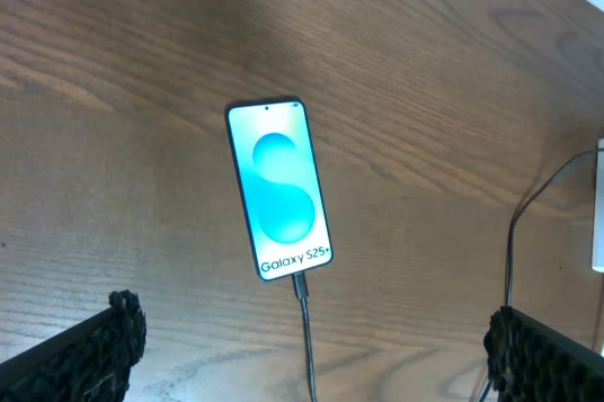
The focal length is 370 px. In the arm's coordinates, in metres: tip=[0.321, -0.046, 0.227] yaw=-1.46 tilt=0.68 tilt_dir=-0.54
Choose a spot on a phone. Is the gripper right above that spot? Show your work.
Phone: at (269, 133)
Spot straight below the gripper: (191, 257)
Error right in the picture ~ 0.062 m
Error up in the picture ~ 0.110 m
Picture right, in the arm's axes = (cos(yaw), sin(yaw)) = (cos(-1.46), sin(-1.46)) = (0.111, -0.994)
Picture up, in the arm's axes = (-sin(yaw), cos(yaw)) = (0.994, 0.111)
Move = error right * picture right + error up * picture up = 0.062 * (0.111, -0.994) + 0.110 * (0.994, 0.111) = (0.116, -0.049) m
Target = tip + move = (0.321, -0.046) + (0.116, -0.049) = (0.437, -0.095) m
Length of the move = sqrt(0.116**2 + (-0.049)**2) = 0.126 m
Lined up (within 0.02 m)? 0.126 >= 0.02, so no
